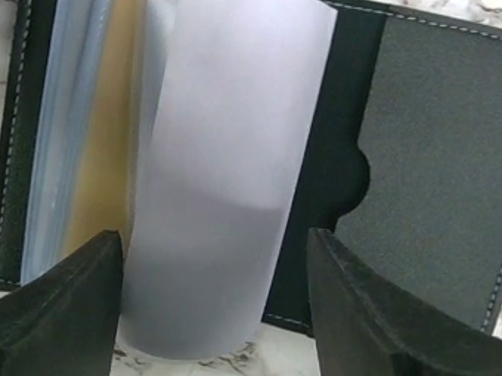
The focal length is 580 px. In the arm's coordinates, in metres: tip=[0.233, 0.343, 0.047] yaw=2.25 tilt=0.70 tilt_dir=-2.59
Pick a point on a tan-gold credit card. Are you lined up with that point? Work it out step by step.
Tan-gold credit card: pixel (108, 165)
Going straight down, the gripper lands at: (213, 244)
Gap right in the image ~ -0.028 m
Gap up in the image ~ 0.018 m
Image right, in the arm's axes = (cos(yaw), sin(yaw)) = (cos(2.25), sin(2.25)) = (-0.628, 0.778)
Image up, in the arm's axes = (-sin(yaw), cos(yaw)) = (-0.778, -0.628)
Move = gap right * image right + gap up * image up = -0.028 * (-0.628, 0.778) + 0.018 * (-0.778, -0.628) = (0.004, -0.033) m
Target = tip + move = (0.233, 0.343) + (0.004, -0.033) = (0.237, 0.310) m
Length of the move = sqrt(0.004**2 + (-0.033)**2) = 0.033 m
Lined up (within 0.02 m)? 0.033 >= 0.02, so no
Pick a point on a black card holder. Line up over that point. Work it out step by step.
Black card holder: pixel (455, 165)
Going straight down, the gripper lands at: (213, 244)
Gap right in the image ~ 0.073 m
Gap up in the image ~ 0.016 m
Image right, in the arm's axes = (cos(yaw), sin(yaw)) = (cos(2.25), sin(2.25)) = (-0.628, 0.778)
Image up, in the arm's axes = (-sin(yaw), cos(yaw)) = (-0.778, -0.628)
Move = gap right * image right + gap up * image up = 0.073 * (-0.628, 0.778) + 0.016 * (-0.778, -0.628) = (-0.058, 0.047) m
Target = tip + move = (0.233, 0.343) + (-0.058, 0.047) = (0.175, 0.390) m
Length of the move = sqrt((-0.058)**2 + 0.047**2) = 0.075 m
Lined up to begin with (within 0.02 m)? 0.075 >= 0.02, so no
